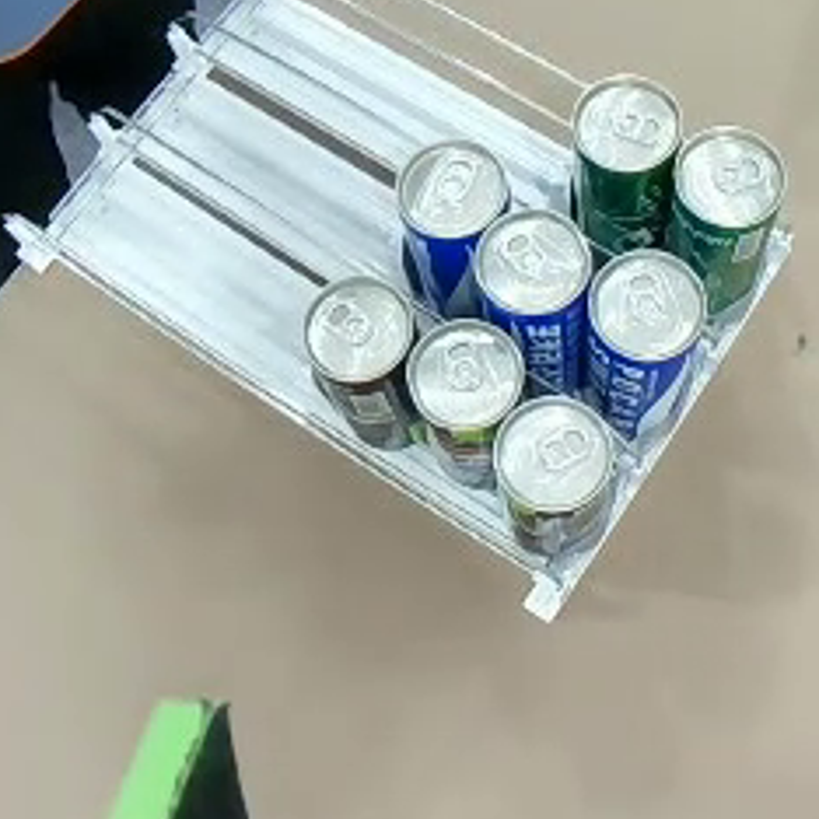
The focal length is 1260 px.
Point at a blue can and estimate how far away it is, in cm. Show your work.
Pixel: (645, 306)
Opposite edges: (591, 342), (692, 347)
Size in the image = sqrt((692 - 591)^2 + (347 - 342)^2) = 101 px
Real size: about 4.4 cm
Distance = focal length * real size / size in the image = 1260 * 4.4 / 101 = 54.9 cm
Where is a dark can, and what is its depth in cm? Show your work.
Pixel: (355, 323)
Opposite edges: (309, 362), (404, 362)
Size in the image = 404 - 309 = 95 px
Real size: about 4.3 cm
Distance = focal length * real size / size in the image = 1260 * 4.3 / 95 = 57.0 cm
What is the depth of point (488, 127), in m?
0.73
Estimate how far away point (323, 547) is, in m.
0.65
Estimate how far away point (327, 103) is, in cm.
73.7
